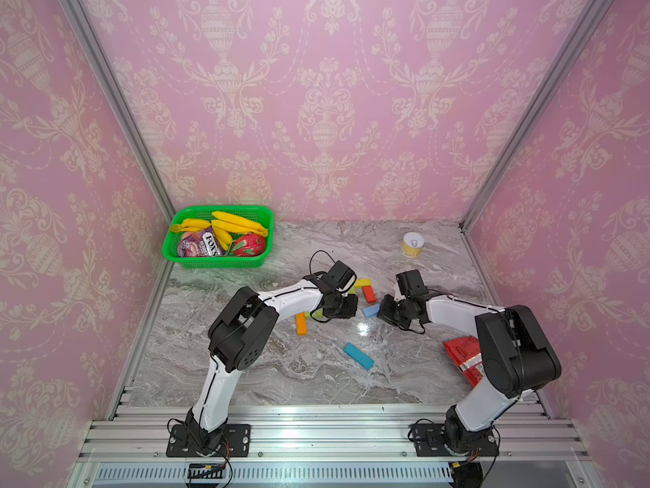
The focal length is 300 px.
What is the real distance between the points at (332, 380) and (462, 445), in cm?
33.4
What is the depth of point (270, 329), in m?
0.55
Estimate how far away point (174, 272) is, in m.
1.09
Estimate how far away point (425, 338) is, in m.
0.93
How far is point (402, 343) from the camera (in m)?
0.92
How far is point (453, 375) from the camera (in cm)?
85.6
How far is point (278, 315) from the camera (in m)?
0.54
